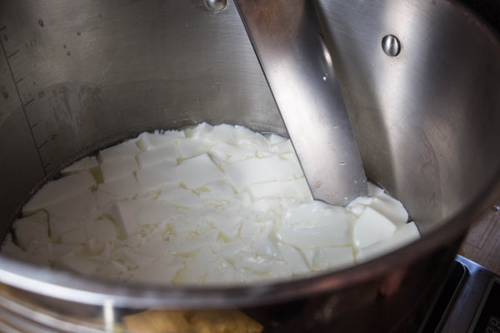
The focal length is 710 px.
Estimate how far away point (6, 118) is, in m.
0.477
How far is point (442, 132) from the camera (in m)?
0.447
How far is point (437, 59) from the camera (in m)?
0.442
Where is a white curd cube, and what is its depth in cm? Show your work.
Location: (372, 228)
Edges: (353, 238), (389, 220)
Apparent size = sqrt((389 - 353)^2 + (238 - 220)^2) = 40 px
Actual size: about 2.7 cm
Depth = focal length * actual size / apparent size = 710 * 2.7 / 40 = 47.9 cm
